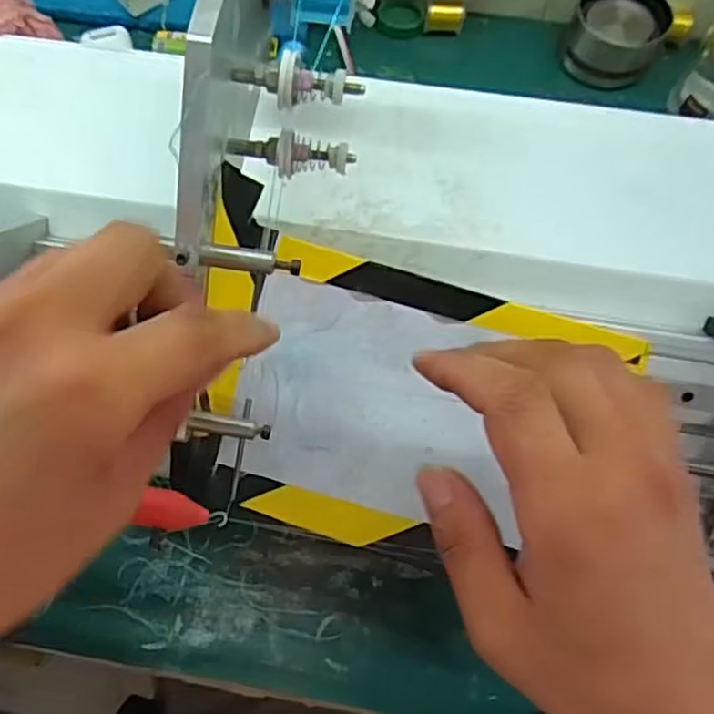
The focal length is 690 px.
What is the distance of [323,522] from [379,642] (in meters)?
0.100

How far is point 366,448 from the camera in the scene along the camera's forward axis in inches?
14.42

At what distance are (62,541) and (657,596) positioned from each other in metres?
0.203

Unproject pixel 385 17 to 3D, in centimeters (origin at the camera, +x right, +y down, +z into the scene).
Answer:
(1.9, -29.2, 65.8)

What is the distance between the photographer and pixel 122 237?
22.1 centimetres

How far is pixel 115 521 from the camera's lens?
0.739 feet

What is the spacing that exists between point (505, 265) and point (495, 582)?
200mm

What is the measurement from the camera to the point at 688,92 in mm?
622

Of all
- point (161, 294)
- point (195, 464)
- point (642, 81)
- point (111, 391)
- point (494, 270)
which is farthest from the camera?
point (642, 81)

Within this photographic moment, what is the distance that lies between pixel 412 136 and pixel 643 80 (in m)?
0.330

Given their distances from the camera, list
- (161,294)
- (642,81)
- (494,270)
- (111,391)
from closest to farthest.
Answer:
(111,391) < (161,294) < (494,270) < (642,81)

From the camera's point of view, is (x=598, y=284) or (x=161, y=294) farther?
(x=598, y=284)

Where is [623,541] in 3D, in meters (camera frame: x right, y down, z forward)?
(0.088, 0.063, 0.238)

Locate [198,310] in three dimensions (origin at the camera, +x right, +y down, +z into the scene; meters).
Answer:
(-0.054, -0.015, 0.229)

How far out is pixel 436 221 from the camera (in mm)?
401

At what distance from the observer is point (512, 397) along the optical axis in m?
0.248

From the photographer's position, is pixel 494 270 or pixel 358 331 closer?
pixel 358 331

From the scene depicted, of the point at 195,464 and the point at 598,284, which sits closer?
the point at 195,464

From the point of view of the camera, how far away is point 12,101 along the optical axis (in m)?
0.415

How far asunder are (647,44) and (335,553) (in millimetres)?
487

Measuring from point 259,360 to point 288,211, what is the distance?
8.8 centimetres

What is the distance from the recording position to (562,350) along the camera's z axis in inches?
10.90

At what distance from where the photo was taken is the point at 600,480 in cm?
23.9
